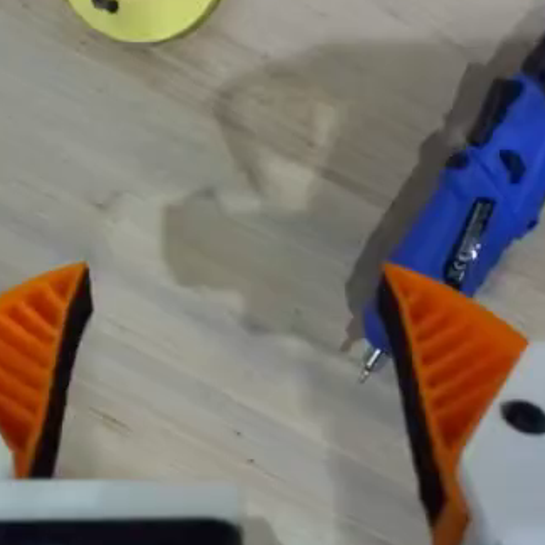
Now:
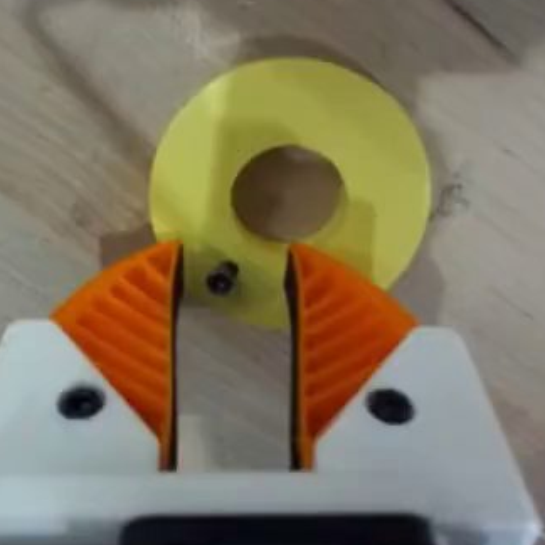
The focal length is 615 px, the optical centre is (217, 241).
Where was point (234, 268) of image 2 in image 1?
[116, 1]
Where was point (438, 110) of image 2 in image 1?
out of view
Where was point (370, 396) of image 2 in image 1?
on the gripper
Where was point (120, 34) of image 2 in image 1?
out of view
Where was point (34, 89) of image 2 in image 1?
out of view
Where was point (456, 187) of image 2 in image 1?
out of view
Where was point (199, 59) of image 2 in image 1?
out of view
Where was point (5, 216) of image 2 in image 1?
out of view
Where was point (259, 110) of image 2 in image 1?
out of view
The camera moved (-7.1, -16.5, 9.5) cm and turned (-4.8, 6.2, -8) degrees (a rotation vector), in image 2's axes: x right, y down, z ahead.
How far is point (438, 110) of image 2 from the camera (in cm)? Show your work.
Match in image 1: out of view, so can't triangulate
Depth ~ 20.1 cm
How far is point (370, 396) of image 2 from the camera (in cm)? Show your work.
Match in image 1: it moves with the camera, so can't triangulate
Depth ~ 13.8 cm
